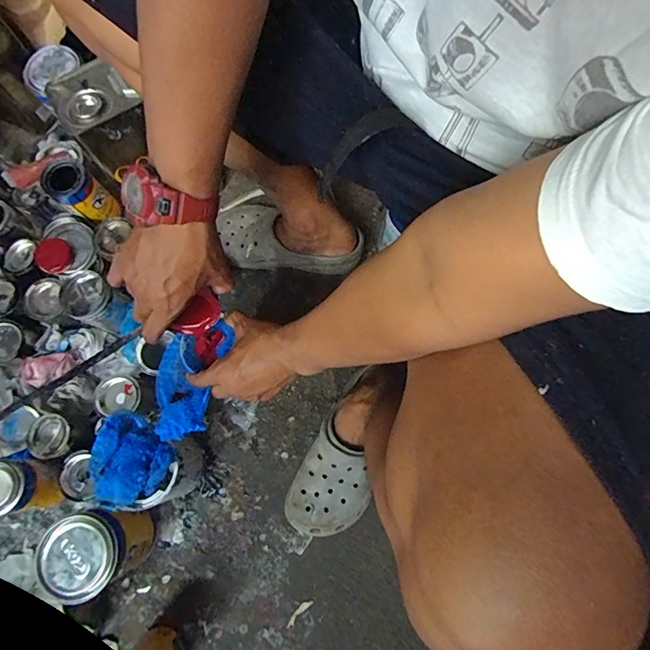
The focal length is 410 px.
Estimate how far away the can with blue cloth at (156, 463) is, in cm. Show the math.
Endpoints: (88, 463), (203, 463)
Real size ≈ 17.0 cm
Size in the image = 203 − 88 = 115 px
Depth = focal length × real size / size in the image = 410 × 17.0 / 115 = 60.6 cm
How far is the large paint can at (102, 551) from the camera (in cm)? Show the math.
Endpoints: (44, 590), (150, 512)
Real size ≈ 19.0 cm
Size in the image = √((150 − 44)² + (590 − 512)²) = 132 px
Depth = focal length × real size / size in the image = 410 × 19.0 / 132 = 59.0 cm
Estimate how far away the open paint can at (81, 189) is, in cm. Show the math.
Endpoints: (48, 163), (109, 218)
Real size ≈ 14.5 cm
Size in the image = √((109 − 48)² + (218 − 163)²) = 82 px
Depth = focal length × real size / size in the image = 410 × 14.5 / 82 = 72.5 cm
